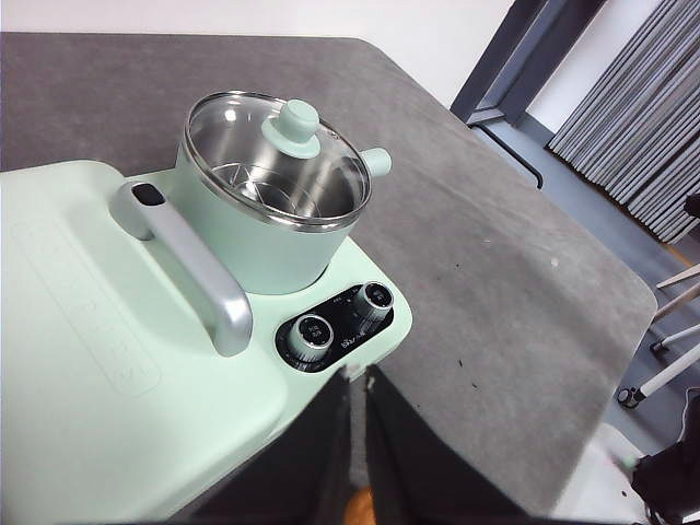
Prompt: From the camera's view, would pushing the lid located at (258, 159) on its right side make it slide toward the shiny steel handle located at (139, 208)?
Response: Yes

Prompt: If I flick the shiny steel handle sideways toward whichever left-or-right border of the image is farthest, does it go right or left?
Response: Right

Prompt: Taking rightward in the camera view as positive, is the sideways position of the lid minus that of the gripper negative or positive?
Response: Negative

